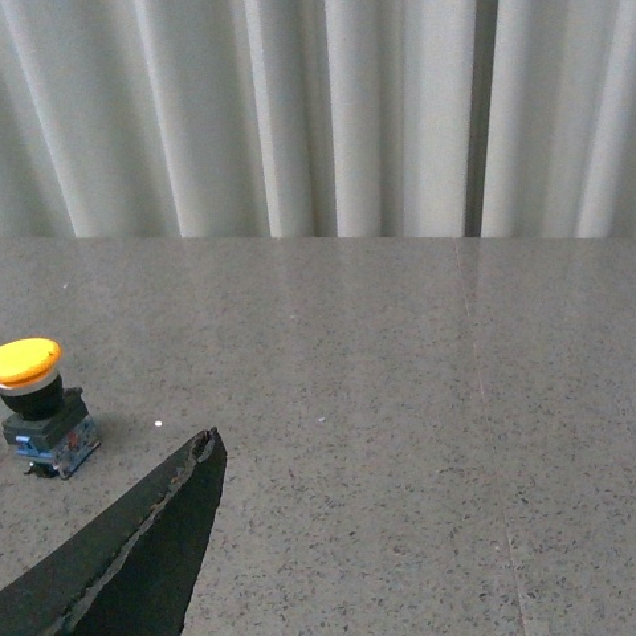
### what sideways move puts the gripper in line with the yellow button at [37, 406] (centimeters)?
19.5 centimeters left

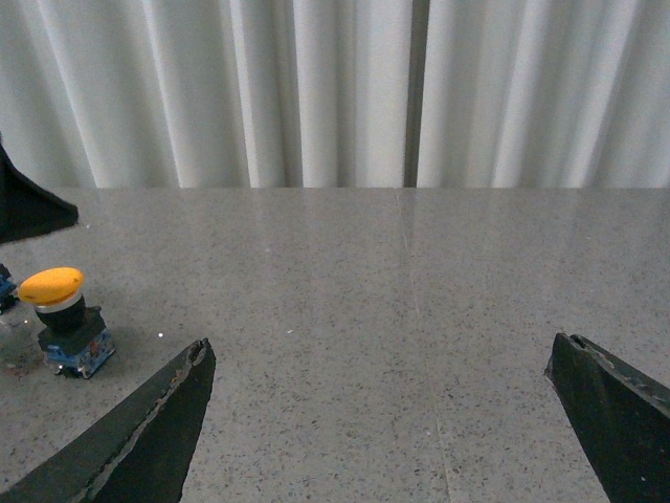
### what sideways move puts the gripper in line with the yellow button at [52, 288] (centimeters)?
19.8 centimeters left

